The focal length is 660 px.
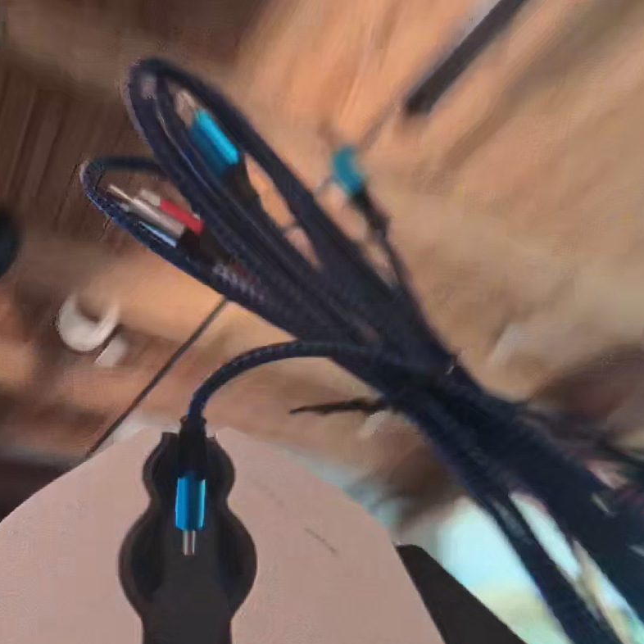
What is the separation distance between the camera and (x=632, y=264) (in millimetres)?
4356

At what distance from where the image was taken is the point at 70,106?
301.2 centimetres

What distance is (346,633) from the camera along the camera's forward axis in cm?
7.6

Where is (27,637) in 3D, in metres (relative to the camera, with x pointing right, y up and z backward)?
(-0.035, -0.037, -0.067)

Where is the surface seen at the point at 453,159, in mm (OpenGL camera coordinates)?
(556, 689, -3556)

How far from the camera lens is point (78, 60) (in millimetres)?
2598

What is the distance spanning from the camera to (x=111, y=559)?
0.082m

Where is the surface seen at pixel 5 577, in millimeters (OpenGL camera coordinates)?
(-42, -33, -77)

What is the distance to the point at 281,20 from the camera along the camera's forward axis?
2.858 m

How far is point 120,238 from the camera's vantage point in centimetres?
371.5

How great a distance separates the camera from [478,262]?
418.2 cm

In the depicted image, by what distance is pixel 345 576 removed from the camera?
0.085 metres

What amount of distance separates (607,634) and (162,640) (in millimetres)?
527
